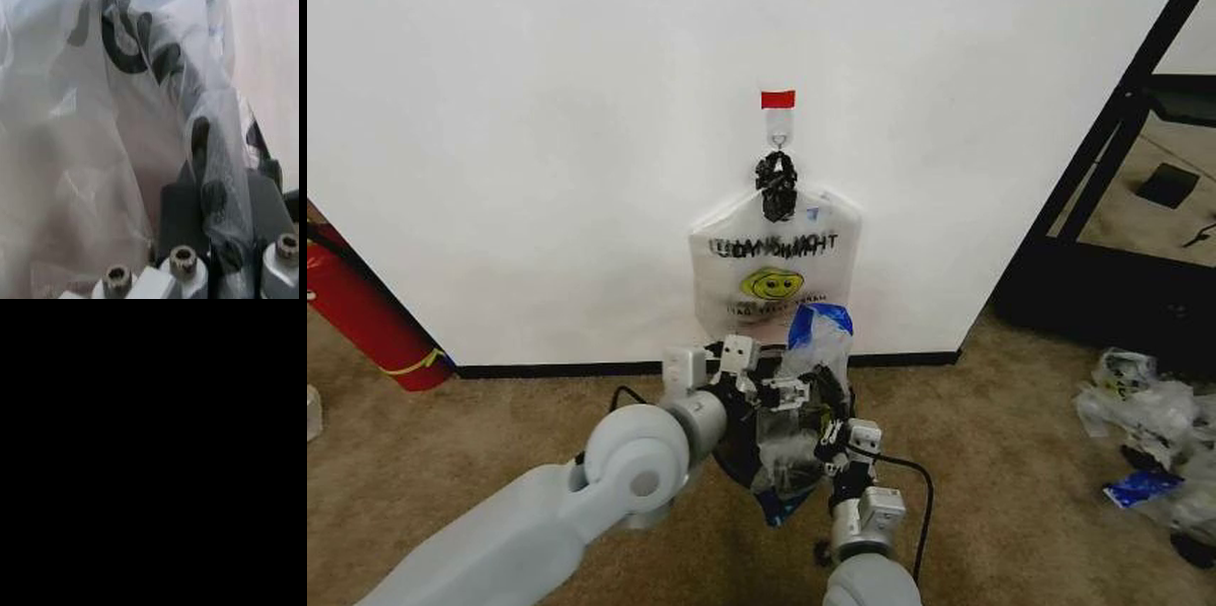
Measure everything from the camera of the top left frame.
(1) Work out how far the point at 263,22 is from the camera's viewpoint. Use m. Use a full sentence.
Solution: Seen from the camera, the point at 263,22 lies at a depth of 0.397 meters.
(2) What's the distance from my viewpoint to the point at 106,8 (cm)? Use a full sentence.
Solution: From where the picture was taken, the point at 106,8 is about 12.0 centimeters away.
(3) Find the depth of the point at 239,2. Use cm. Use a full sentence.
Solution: The point at 239,2 is at a depth of 38.7 centimeters.
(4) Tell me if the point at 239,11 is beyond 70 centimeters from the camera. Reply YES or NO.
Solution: NO.
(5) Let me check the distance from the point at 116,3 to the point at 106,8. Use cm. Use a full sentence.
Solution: The estimated distance from the point at 106,8 to the point at 116,3 is 0.4 centimeters.
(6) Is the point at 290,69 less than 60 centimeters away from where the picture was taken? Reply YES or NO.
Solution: YES.
